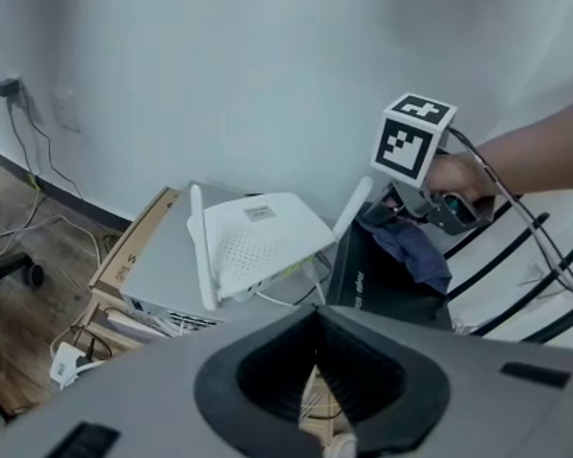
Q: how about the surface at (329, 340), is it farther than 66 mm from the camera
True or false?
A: True
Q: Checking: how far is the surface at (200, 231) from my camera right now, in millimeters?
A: Approx. 170 mm
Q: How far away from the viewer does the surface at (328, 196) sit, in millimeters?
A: Approx. 417 mm
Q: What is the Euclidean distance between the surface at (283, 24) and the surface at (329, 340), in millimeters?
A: Approx. 352 mm
